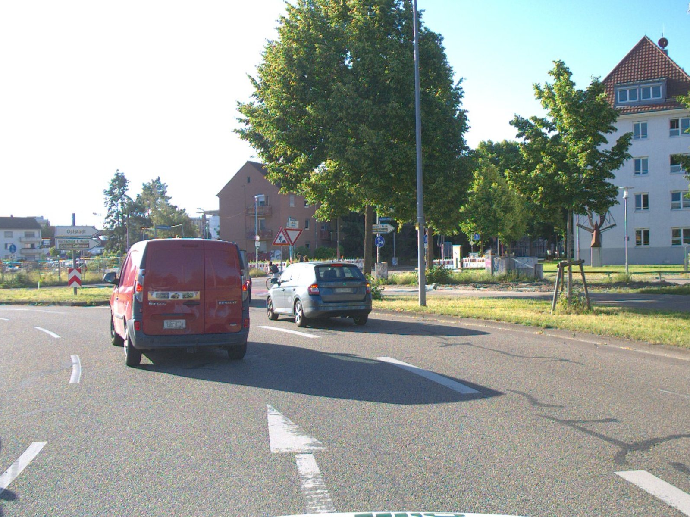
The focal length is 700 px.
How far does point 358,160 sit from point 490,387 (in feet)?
46.7

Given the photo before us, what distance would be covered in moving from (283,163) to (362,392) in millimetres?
18202

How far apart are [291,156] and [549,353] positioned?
53.4 ft

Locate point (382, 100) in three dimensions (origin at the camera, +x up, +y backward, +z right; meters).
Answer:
(4.87, -22.44, 1.21)

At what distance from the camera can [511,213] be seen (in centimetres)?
7258

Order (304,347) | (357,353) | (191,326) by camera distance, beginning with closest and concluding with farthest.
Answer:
(191,326) → (357,353) → (304,347)

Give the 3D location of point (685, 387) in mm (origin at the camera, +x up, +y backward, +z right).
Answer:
(-1417, -7896, 3929)

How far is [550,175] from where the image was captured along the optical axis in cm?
1779

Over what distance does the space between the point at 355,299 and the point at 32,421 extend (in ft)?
30.0

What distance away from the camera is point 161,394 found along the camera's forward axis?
26.3ft

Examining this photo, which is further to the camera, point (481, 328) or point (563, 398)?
point (481, 328)

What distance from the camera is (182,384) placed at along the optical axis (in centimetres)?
860

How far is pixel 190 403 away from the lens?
738 centimetres

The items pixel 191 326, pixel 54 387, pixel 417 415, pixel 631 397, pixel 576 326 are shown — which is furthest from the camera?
pixel 576 326

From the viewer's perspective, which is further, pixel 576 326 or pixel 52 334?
pixel 52 334

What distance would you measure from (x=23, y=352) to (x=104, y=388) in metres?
4.14

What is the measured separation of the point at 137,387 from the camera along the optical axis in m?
8.45

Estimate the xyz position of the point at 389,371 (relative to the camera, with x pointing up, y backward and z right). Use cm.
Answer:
(-141, -916, 58)

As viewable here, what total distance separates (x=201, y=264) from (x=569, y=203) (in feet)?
32.1

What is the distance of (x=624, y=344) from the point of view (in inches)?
456

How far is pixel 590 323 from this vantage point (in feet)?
44.2

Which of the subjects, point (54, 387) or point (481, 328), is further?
point (481, 328)

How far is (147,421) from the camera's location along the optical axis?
262 inches
